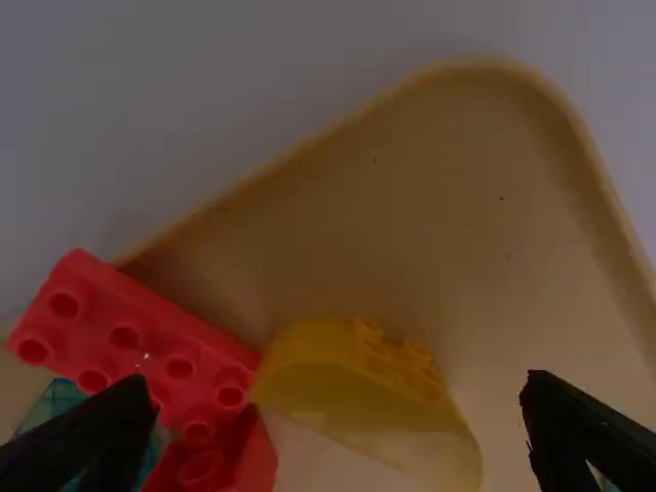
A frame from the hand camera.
Prompt: The tray at (432, 205) closer than 10 cm to the fingertips?
A) Yes B) No
Response: A

Prompt: The red brick at (133, 334) closer than 3.3 cm to the fingertips?
A) No B) Yes
Response: A

Prompt: State the lateral offset of the yellow block at (359, 384) with respect to the gripper tips. Report lengths in centimeters.
Response: Right 0.5 cm.

